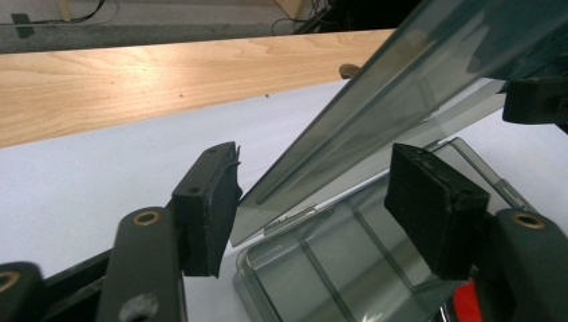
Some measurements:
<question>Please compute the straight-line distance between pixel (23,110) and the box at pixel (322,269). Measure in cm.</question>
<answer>roughly 21.6cm</answer>
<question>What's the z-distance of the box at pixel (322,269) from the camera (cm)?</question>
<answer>roughly 16.9cm</answer>
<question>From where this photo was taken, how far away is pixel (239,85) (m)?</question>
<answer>roughly 0.272m</answer>
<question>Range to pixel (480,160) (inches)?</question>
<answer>roughly 8.6in</answer>
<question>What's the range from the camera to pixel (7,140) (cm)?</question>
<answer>roughly 17.5cm</answer>
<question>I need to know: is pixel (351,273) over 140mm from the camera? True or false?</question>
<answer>true</answer>
